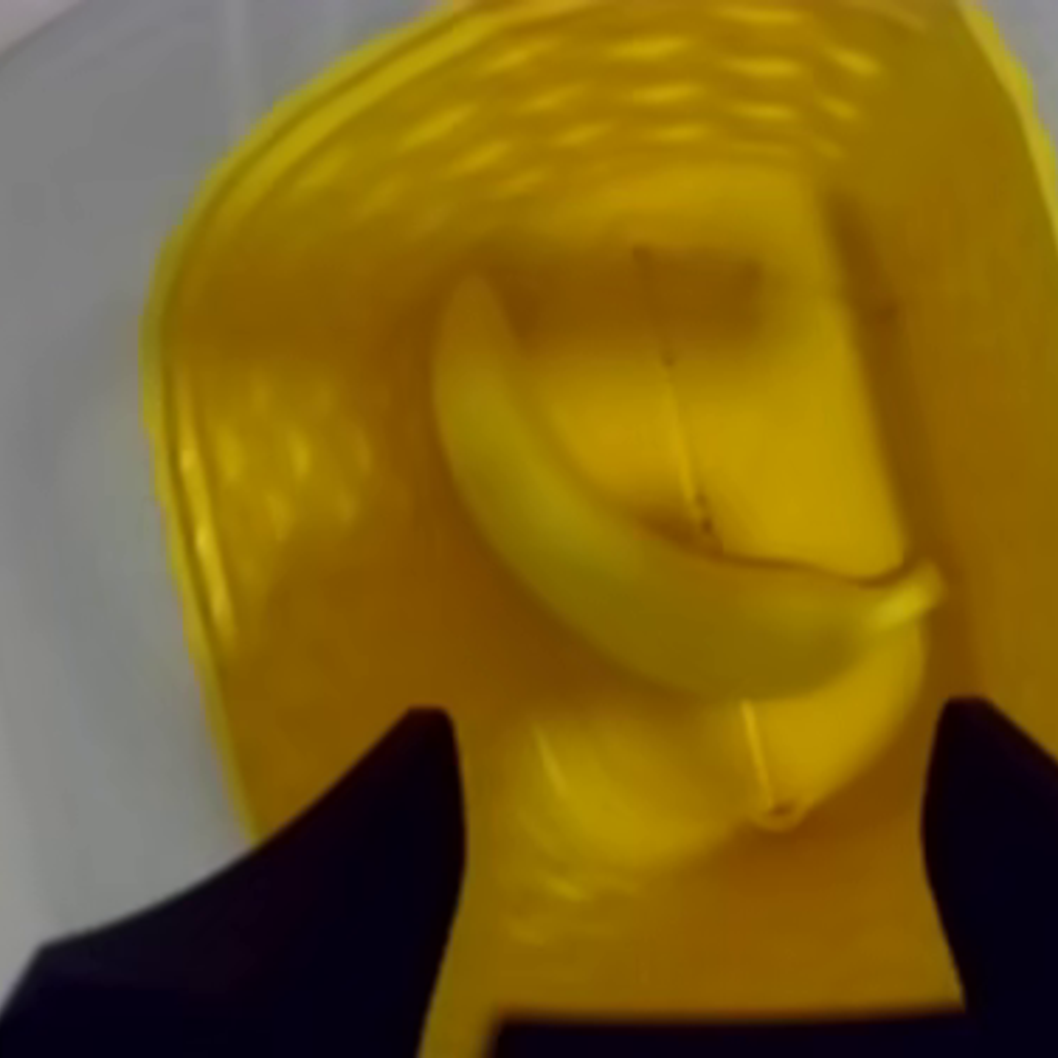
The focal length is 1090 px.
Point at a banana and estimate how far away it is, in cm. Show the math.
Location: (727, 626)
Edges: (434, 399), (852, 664)
Apparent size = √((852 − 434)² + (664 − 399)²) = 495 px
Physical size ≈ 14.1 cm
Distance from the camera = focal length × physical size / apparent size = 1090 × 14.1 / 495 = 31.0 cm
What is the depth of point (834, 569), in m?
0.299
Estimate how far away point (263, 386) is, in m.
0.252
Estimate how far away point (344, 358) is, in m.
0.279
